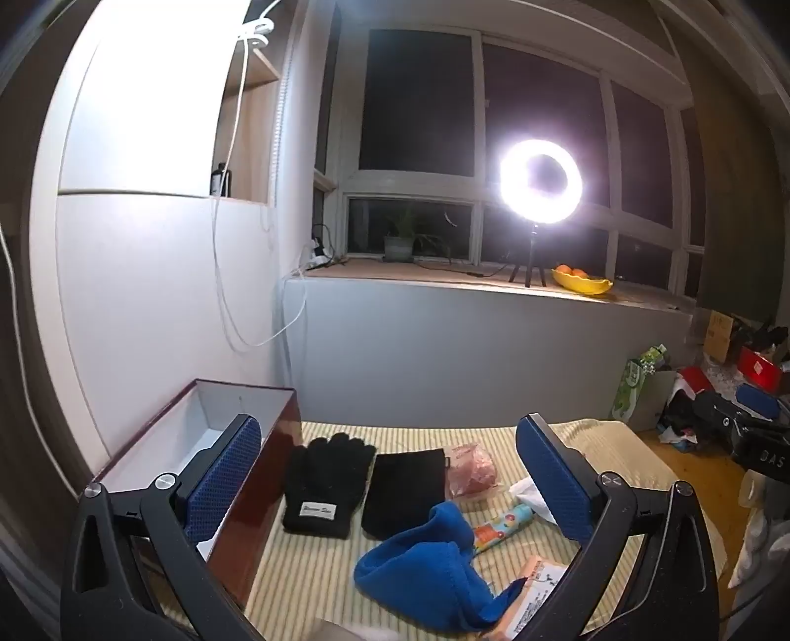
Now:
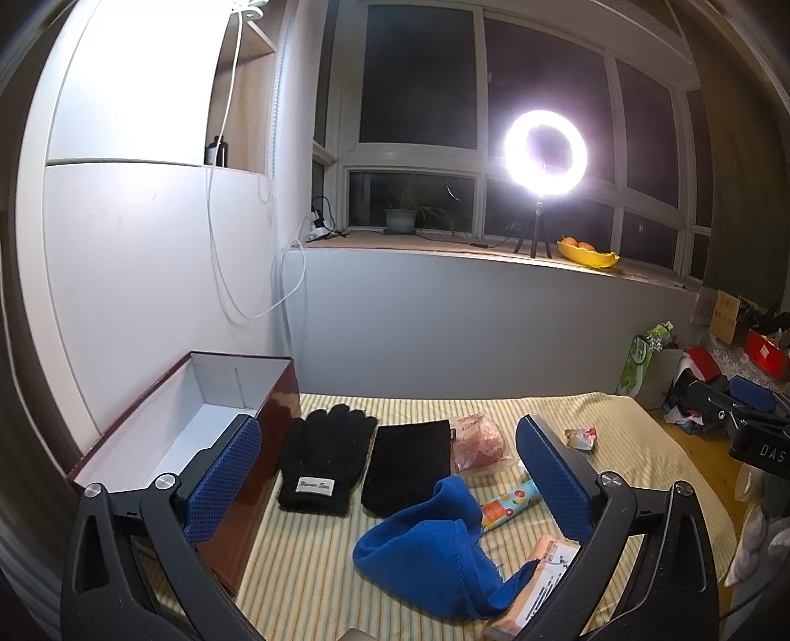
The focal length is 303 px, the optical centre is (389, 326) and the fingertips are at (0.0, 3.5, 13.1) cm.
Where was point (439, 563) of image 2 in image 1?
[434, 581]
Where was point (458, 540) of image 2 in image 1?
[452, 560]
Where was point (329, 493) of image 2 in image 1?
[331, 517]
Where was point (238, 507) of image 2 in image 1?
[243, 526]
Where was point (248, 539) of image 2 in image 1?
[254, 558]
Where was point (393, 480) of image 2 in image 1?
[391, 505]
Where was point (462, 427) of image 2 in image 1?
[457, 456]
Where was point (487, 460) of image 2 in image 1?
[480, 487]
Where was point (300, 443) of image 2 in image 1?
[303, 469]
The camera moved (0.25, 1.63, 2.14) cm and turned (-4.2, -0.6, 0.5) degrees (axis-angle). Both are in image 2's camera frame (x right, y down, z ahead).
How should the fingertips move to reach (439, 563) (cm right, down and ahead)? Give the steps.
Same point in image 1: (434, 581)
Lens distortion: too large to triangulate
Depth ≈ 16.7 cm
Right of the camera ≈ 3.6 cm
Down from the camera ≈ 17.2 cm
From the fingertips = (right, down, depth) - fingertips = (3.6, 17.2, 16.7) - (0.0, 3.5, 13.1) = (3.6, 13.7, 3.6) cm
Is that point where the fingertips would close? no
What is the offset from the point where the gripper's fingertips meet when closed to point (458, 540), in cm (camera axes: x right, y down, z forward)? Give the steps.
Same point in image 1: (452, 560)
Lens distortion: too large to triangulate
Depth ≈ 18.1 cm
Right of the camera ≈ 5.2 cm
Down from the camera ≈ 16.1 cm
From the fingertips = (right, down, depth) - fingertips = (5.2, 16.1, 18.1) - (0.0, 3.5, 13.1) = (5.2, 12.6, 5.0) cm
Is that point where the fingertips would close? no
